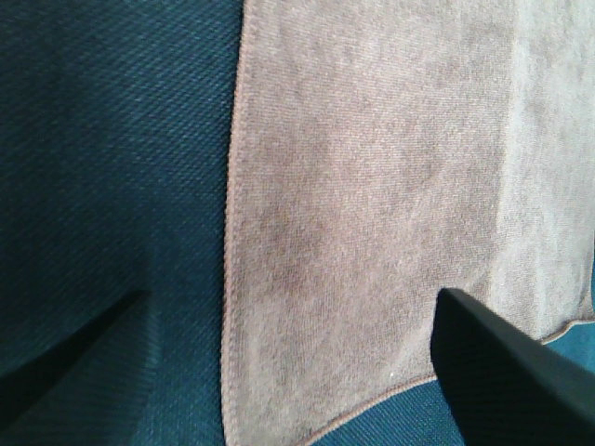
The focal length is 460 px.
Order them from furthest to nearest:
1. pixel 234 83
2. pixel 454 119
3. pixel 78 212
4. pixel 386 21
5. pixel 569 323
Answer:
pixel 569 323, pixel 454 119, pixel 386 21, pixel 234 83, pixel 78 212

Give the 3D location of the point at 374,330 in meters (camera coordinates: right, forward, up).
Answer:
(0.035, 0.205, -0.057)

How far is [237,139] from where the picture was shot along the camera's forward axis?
151mm

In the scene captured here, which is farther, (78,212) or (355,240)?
(355,240)

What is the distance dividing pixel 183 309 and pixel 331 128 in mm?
85

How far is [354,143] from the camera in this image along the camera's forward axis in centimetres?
18.5

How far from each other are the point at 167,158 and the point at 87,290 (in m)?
0.043

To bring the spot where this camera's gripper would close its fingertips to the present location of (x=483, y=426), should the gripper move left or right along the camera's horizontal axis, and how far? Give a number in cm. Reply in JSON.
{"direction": "right", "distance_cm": 3.9}

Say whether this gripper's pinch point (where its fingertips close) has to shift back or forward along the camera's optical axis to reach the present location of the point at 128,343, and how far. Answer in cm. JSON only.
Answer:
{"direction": "back", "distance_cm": 2.1}

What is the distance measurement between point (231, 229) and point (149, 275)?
3.0cm

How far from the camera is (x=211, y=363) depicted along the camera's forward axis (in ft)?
0.507

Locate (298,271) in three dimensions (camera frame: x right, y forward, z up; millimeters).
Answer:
(1, 174, -26)

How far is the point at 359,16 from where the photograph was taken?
17.9 cm

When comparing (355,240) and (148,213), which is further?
(355,240)

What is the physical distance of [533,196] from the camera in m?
0.285

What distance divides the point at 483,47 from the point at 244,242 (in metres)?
0.164

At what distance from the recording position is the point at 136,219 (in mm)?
133

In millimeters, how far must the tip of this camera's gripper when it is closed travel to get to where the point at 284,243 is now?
50

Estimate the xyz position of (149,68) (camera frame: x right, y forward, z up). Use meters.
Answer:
(-0.042, 0.131, 0.038)

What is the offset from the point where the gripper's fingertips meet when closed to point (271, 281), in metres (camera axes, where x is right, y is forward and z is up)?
(-0.009, 0.045, 0.003)

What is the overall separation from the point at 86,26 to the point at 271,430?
0.148 metres

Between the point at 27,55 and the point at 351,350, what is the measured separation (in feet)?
0.517

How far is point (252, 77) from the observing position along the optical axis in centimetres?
15.2

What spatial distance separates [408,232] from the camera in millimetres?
213

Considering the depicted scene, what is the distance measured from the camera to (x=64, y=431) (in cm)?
7.3

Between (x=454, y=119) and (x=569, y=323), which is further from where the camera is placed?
(x=569, y=323)

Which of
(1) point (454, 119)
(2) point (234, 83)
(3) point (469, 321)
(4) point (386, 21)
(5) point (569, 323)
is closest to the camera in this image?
(3) point (469, 321)
